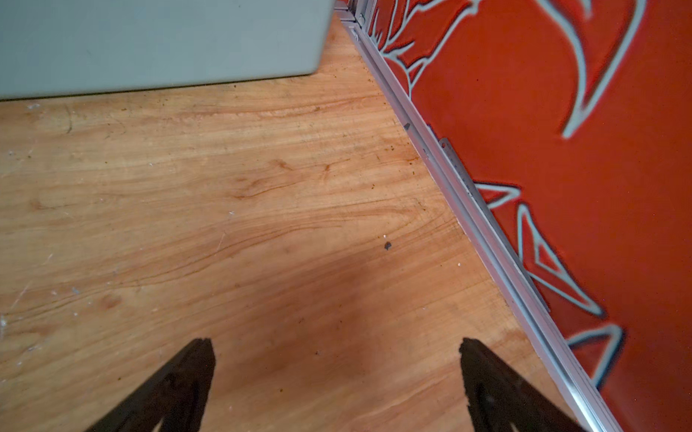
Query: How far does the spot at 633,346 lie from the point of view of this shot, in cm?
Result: 21.1 cm
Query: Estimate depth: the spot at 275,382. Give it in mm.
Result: 147 mm
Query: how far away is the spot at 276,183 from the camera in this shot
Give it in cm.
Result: 20.9 cm
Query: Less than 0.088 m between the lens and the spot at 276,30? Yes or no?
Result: No
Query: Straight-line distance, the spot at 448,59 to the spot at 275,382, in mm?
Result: 356 mm
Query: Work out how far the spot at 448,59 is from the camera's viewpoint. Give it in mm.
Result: 307 mm
